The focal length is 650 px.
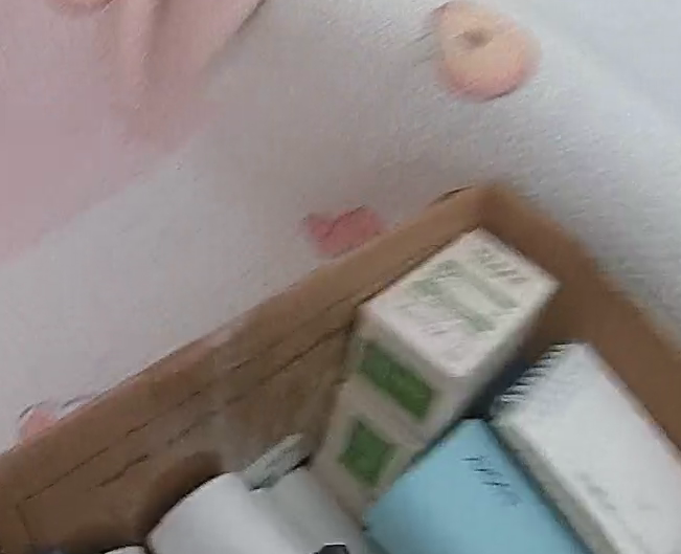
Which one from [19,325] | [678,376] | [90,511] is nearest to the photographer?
[90,511]

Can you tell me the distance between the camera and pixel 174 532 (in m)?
0.213

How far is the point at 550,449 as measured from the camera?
24.7 centimetres

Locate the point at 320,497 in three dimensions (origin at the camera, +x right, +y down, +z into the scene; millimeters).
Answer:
(-8, 105, 296)

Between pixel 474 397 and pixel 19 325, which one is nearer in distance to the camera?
pixel 474 397

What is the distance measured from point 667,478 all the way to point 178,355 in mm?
222

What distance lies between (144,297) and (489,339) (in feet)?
0.823

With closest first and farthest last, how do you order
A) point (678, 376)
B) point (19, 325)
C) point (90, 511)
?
point (90, 511) → point (678, 376) → point (19, 325)

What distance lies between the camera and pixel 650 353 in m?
0.263

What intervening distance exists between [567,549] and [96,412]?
19.1 centimetres

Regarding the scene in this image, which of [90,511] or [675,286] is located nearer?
[90,511]

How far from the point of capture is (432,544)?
23.4 cm

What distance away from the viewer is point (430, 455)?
250 mm

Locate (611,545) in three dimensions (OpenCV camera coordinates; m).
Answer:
(0.115, 0.100, 0.229)

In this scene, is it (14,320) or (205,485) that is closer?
(205,485)

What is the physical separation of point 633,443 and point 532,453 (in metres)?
0.057

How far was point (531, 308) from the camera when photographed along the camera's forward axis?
0.271 metres

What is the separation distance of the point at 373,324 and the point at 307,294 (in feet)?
0.124

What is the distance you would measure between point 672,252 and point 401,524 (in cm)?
16.8

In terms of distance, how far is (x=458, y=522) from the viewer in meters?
0.236

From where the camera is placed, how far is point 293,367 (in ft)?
0.791

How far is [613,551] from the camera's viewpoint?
229mm

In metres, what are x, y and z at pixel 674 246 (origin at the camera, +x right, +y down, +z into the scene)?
(0.150, -0.020, 0.261)
